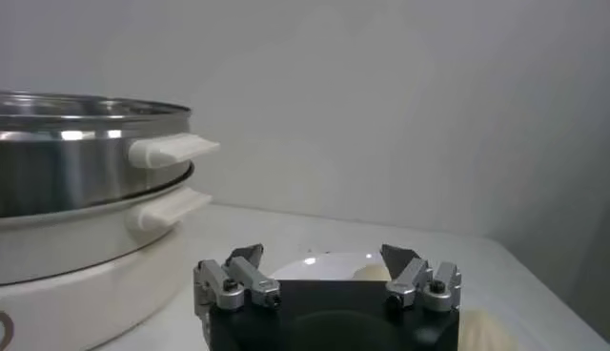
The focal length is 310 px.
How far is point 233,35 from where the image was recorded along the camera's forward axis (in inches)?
23.21

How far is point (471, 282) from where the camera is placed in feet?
1.55

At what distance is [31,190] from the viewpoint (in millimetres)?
225

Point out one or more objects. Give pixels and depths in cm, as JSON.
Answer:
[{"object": "plate", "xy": [319, 263], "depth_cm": 45.0}, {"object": "steamer", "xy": [77, 171], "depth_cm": 24.2}]

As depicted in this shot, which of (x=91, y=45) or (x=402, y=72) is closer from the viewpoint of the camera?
(x=402, y=72)

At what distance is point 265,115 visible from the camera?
61.8 centimetres

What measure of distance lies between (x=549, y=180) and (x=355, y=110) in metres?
0.40

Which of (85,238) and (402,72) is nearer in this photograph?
(85,238)

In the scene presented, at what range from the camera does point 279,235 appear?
0.57 metres

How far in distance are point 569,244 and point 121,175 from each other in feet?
2.63

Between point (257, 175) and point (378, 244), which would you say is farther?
point (257, 175)

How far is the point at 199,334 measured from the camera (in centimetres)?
33.0

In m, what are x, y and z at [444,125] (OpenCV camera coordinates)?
(0.258, -0.097, 0.589)

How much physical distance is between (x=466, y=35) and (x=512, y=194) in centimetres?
31.7

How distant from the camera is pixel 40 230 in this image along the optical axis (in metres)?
0.24

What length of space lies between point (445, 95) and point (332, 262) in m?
0.37

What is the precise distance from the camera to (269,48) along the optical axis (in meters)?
0.58

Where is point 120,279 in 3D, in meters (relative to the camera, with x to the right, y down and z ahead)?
(-0.177, 0.097, 0.291)
